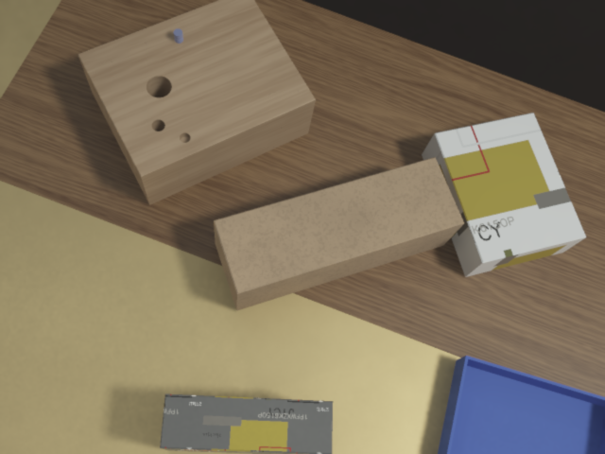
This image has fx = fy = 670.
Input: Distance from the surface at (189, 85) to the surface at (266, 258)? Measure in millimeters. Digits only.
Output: 150
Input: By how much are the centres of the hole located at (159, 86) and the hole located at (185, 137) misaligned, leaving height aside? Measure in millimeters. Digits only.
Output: 48
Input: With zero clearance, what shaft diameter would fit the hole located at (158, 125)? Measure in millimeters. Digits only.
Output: 10
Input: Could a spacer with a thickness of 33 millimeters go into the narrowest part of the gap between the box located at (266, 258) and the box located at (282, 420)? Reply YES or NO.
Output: YES
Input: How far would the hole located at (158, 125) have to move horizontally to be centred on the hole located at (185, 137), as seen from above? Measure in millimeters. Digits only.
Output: 22
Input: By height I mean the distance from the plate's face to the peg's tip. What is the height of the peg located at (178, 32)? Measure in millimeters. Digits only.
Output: 10
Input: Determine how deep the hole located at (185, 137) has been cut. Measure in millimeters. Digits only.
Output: 6
